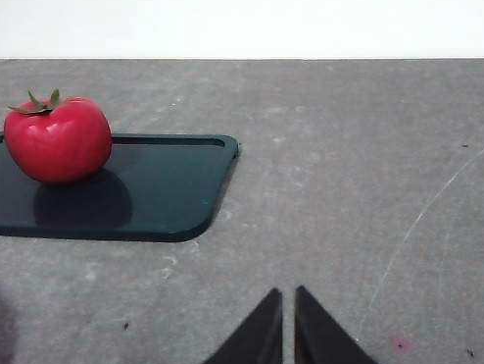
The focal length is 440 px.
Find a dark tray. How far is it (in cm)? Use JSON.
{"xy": [157, 189], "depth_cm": 37.9}
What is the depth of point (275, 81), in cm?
60.7
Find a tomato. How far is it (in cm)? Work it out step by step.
Pixel: (57, 138)
Edge pixels: (51, 96), (64, 182)
Span in the image = √((64 - 51)² + (182 - 96)²) = 87 px
Real span ≈ 7.6 cm
Depth = focal length · real span / span in the image = 440 · 7.6 / 87 = 38.4 cm
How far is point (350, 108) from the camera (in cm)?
52.4
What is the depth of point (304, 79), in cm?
61.2
